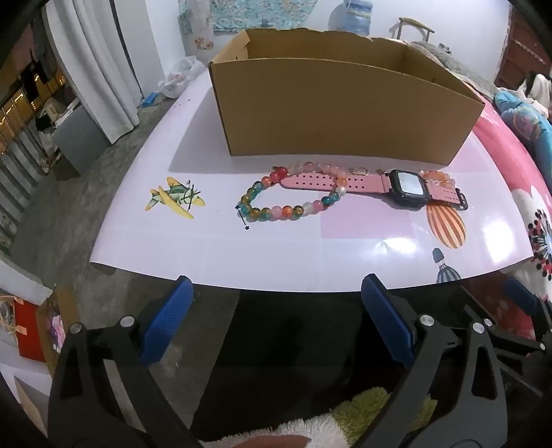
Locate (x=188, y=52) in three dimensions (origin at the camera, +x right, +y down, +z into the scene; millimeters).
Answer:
(-819, -1535, 1363)

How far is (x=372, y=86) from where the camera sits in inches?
5.69

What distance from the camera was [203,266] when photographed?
0.550 ft

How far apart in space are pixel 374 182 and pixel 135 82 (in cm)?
194.6

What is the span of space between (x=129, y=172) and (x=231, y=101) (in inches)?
7.00

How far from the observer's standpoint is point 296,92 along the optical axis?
16.0 cm

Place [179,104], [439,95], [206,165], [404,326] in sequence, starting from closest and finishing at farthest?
1. [404,326]
2. [439,95]
3. [206,165]
4. [179,104]

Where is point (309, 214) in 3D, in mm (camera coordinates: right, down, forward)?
(29, -4, 190)

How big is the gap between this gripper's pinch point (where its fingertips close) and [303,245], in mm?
52

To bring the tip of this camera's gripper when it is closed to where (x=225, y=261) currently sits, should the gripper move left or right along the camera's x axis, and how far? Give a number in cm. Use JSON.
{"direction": "left", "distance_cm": 4.3}

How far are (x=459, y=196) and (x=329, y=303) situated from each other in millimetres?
203

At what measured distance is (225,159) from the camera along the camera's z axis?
23.0 centimetres

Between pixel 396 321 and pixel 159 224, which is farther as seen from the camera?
pixel 159 224

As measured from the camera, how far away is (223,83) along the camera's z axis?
151 millimetres

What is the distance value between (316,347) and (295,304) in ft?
0.13

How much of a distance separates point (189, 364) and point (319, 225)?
0.62 metres

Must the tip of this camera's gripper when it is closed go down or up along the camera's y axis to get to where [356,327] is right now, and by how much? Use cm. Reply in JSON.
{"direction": "down", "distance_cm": 5.1}

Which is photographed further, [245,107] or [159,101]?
[159,101]

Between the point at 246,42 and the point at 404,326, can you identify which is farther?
the point at 246,42

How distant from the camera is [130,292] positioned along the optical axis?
604 mm

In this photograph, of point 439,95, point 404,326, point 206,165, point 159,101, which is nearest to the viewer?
point 404,326

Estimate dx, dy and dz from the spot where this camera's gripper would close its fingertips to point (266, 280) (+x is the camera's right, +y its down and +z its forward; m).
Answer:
(-0.009, 0.013, 0.032)

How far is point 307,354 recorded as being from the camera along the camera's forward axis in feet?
0.45

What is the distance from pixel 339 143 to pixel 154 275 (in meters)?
0.23

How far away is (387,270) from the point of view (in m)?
0.16

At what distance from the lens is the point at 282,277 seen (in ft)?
0.54

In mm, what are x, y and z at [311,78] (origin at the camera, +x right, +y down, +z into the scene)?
(28, -116, 146)
